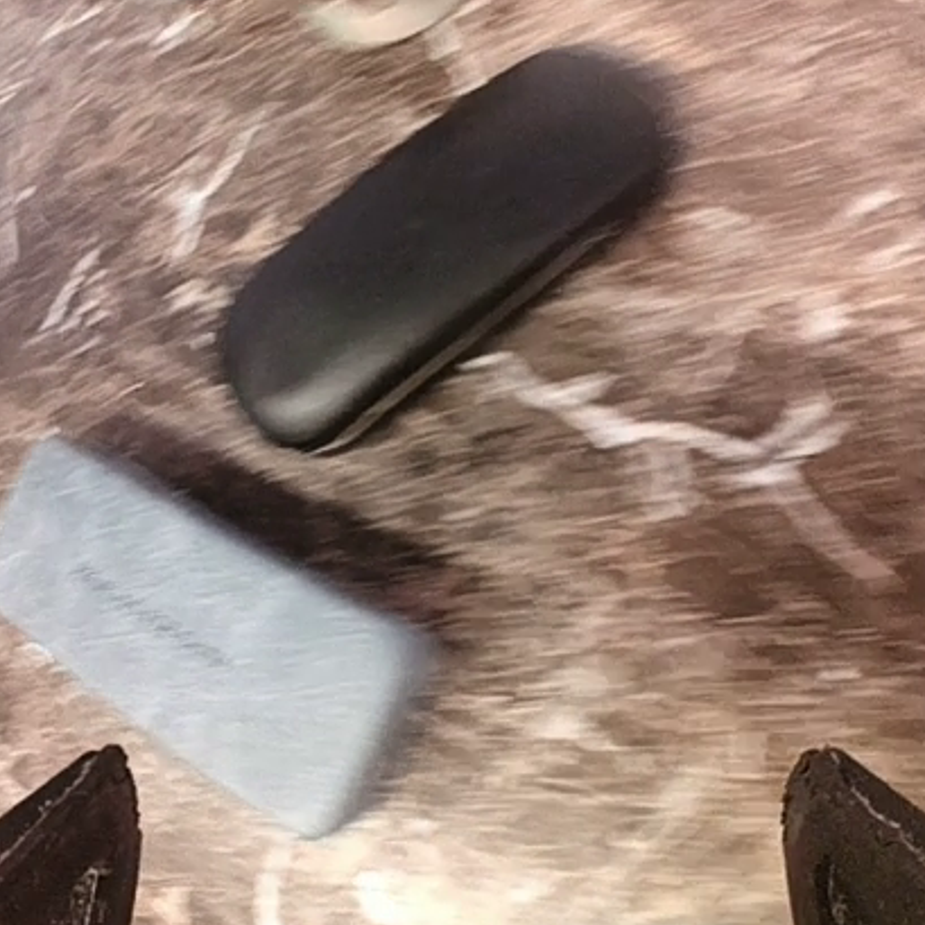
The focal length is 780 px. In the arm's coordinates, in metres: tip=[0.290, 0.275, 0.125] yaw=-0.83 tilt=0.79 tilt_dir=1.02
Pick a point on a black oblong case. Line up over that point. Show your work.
Black oblong case: pixel (476, 213)
Spot straight below the gripper: (579, 726)
Offset right in the image ≈ -0.017 m
Offset up in the image ≈ 0.137 m
Image right, in the arm's axes = (cos(yaw), sin(yaw)) = (cos(-0.83), sin(-0.83)) = (0.675, -0.738)
Image up, in the arm's axes = (-sin(yaw), cos(yaw)) = (0.738, 0.675)
Move = offset right * image right + offset up * image up = -0.017 * (0.675, -0.738) + 0.137 * (0.738, 0.675) = (0.090, 0.105) m
Goal = tip + move = (0.290, 0.275) + (0.090, 0.105) = (0.380, 0.380) m
Distance to move = sqrt(0.090^2 + 0.105^2) = 0.138 m
Lined up before moving (within 0.02 m)? 0.138 >= 0.02, so no
